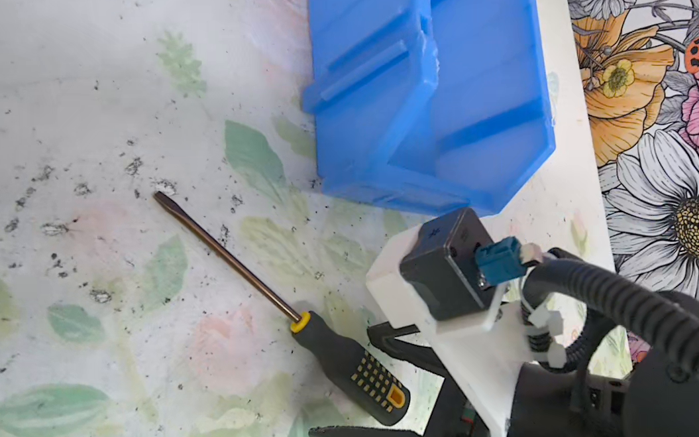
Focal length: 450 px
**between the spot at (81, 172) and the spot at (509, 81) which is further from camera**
The spot at (509, 81).

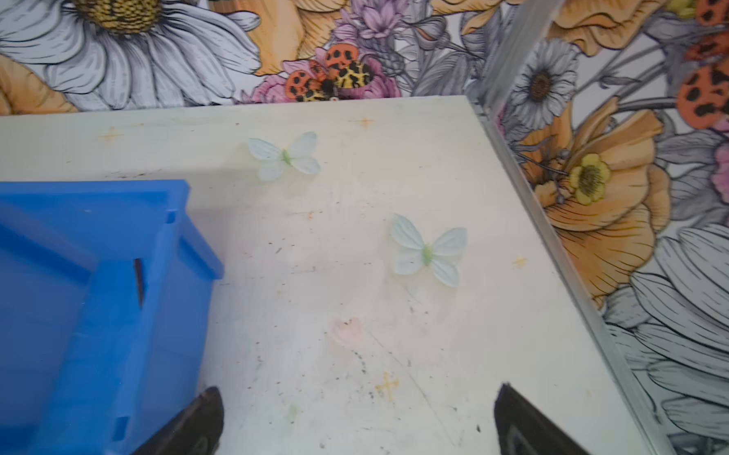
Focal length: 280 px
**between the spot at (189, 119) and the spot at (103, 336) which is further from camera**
The spot at (189, 119).

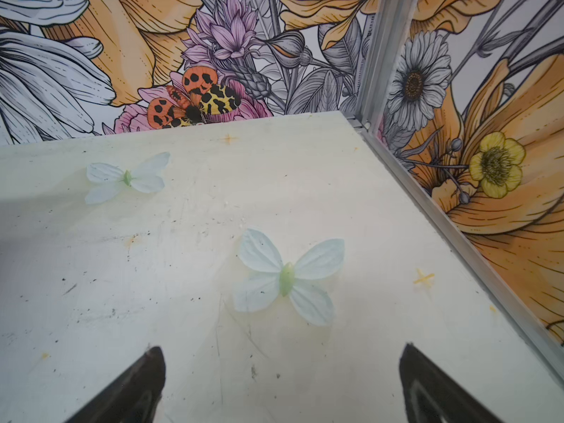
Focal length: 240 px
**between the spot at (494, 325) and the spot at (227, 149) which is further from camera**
The spot at (227, 149).

